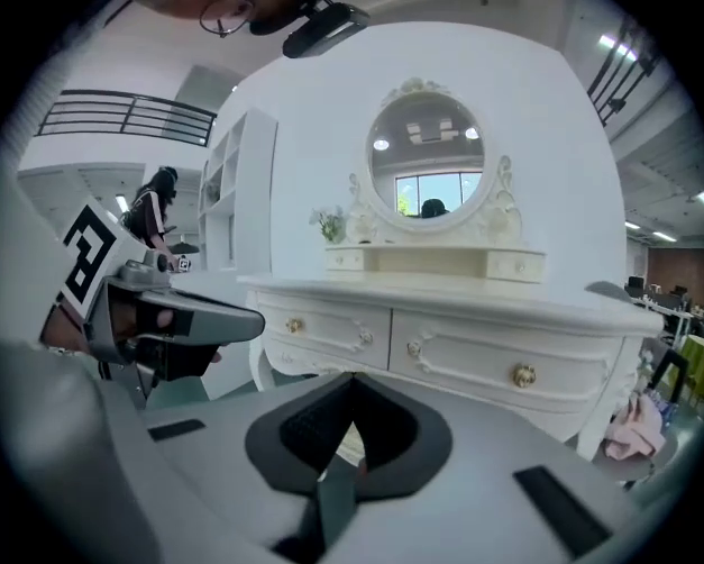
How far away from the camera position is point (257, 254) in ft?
3.463

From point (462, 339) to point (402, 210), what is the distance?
0.573 m

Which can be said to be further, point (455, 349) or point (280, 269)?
point (280, 269)

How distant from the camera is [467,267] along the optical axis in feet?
1.533

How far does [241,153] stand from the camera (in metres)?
0.840

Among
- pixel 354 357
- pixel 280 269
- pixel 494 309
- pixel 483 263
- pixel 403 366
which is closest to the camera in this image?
pixel 494 309

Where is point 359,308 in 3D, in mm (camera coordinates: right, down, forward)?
(13, 45, 285)

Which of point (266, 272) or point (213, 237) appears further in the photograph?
point (213, 237)

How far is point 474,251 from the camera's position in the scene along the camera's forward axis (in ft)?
1.413

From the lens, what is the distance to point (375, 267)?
62.2 cm

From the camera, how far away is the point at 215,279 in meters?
0.827

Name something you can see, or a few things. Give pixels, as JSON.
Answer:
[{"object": "oval mirror", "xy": [429, 166]}]

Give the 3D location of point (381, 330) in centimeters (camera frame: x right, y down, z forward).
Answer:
(4.8, 8.1, 27.1)

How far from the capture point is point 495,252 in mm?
378

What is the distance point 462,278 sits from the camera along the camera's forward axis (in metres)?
0.423

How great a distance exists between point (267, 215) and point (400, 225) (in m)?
0.943

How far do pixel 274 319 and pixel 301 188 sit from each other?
82.2 centimetres

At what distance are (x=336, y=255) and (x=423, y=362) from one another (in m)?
0.498
